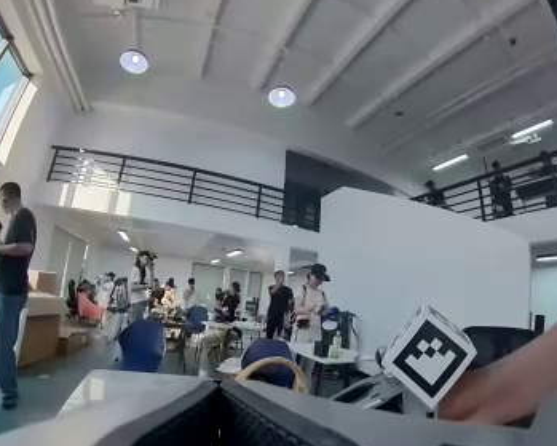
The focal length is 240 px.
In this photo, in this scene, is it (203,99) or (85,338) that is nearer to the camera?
(85,338)

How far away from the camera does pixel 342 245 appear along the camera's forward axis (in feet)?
16.645

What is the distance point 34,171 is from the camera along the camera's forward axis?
304.4 centimetres

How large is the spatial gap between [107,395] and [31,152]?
478.6 centimetres

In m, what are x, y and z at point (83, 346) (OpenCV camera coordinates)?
(-2.779, 1.749, 2.450)

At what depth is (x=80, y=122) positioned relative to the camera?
3.995m

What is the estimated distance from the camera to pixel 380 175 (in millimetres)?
7474

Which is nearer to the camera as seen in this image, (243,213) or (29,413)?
(29,413)

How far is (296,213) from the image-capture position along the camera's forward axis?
6.153m

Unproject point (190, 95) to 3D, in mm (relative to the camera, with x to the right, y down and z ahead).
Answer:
(-1883, -3066, 5218)

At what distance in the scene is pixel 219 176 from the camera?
5163mm

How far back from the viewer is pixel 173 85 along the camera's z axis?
16.583 feet

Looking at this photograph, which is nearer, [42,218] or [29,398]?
[29,398]

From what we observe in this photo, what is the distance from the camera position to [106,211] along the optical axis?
3.766 meters

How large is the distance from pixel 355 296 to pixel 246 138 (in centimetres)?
416.0

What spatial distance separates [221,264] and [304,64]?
5.581m

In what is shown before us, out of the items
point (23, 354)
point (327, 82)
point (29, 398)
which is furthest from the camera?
point (327, 82)

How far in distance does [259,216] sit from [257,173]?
1.031m

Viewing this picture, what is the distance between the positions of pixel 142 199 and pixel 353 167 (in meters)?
5.552

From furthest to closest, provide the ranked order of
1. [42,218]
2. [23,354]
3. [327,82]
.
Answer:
[327,82] > [42,218] > [23,354]

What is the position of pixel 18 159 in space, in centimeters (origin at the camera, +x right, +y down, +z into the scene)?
(-408.6, -131.4, 253.3)

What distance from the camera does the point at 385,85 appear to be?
18.794 ft

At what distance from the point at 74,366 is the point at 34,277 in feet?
4.667
